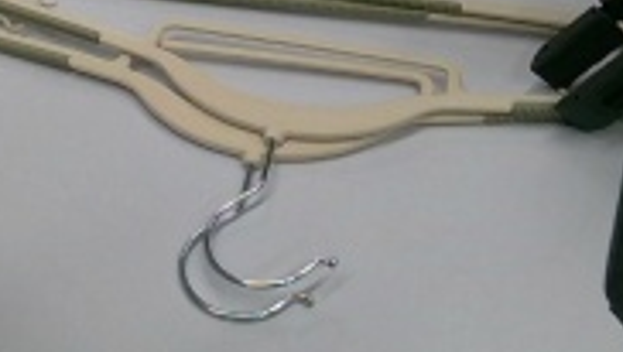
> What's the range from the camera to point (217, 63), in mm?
Close to 371 millimeters.
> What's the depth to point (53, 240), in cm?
Approximately 28.3 centimeters.
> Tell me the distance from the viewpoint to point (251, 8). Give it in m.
It's about 0.406 meters away.
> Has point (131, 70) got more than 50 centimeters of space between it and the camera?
No
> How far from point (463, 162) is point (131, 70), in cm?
Roughly 16.4 centimeters.
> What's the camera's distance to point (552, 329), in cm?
27.6 centimeters or so.
